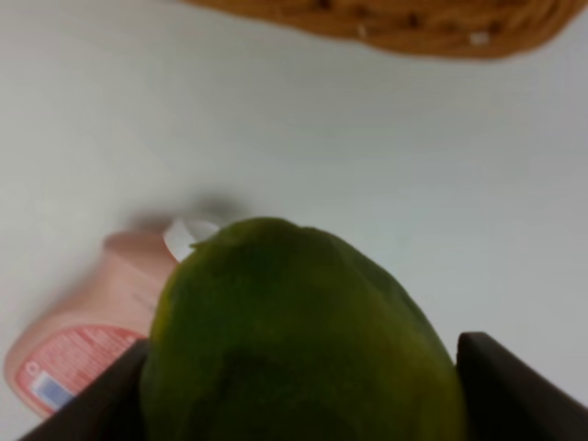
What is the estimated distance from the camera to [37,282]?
0.870ft

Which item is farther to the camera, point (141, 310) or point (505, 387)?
point (141, 310)

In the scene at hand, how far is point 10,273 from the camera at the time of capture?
0.263 m

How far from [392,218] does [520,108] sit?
2.96 inches

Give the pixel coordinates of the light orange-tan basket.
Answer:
(404, 22)

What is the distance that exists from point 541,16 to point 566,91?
82 mm

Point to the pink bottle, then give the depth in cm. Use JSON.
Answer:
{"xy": [87, 322], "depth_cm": 24.1}

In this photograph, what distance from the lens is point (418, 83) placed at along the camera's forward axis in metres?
0.249

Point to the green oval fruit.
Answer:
(303,341)

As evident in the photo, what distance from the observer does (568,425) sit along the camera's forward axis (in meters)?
0.087

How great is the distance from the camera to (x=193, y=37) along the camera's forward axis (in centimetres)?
23.7

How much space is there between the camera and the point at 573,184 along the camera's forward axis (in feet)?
0.882

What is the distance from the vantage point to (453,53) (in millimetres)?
188

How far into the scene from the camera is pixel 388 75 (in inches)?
9.73

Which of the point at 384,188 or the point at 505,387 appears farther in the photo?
the point at 384,188

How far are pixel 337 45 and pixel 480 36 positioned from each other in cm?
7.3

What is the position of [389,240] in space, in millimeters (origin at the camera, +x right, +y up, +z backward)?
(45, -9, -271)

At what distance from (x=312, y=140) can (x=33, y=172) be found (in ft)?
0.409

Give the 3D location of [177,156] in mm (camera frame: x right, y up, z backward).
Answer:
(-53, 29, -252)

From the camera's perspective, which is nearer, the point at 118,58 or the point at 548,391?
the point at 548,391
